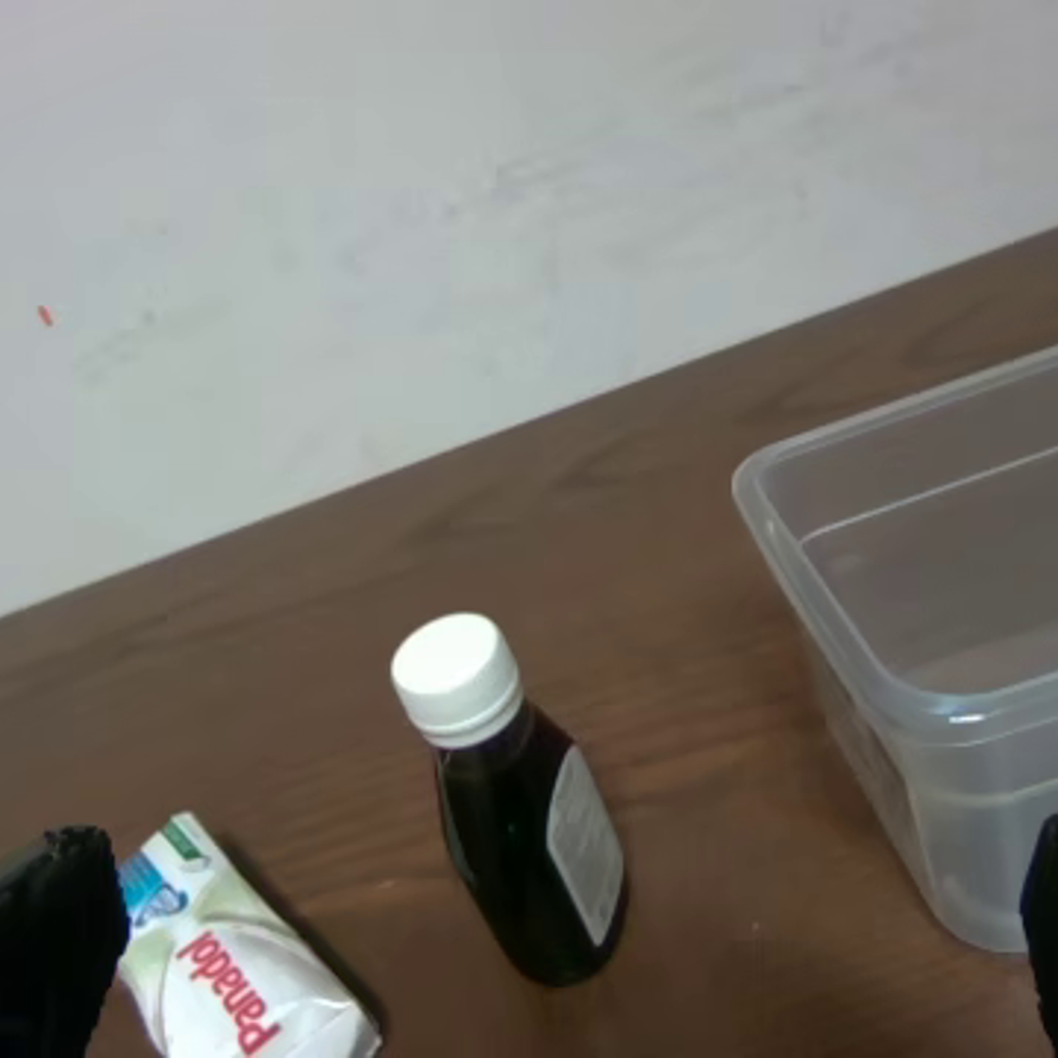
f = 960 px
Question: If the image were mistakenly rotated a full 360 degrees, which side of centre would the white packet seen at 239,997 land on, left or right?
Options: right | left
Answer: left

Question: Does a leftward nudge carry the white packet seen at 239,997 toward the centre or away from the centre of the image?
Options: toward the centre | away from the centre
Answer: away from the centre

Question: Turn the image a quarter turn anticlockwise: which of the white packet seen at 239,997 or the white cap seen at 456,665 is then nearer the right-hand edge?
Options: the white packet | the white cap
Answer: the white packet

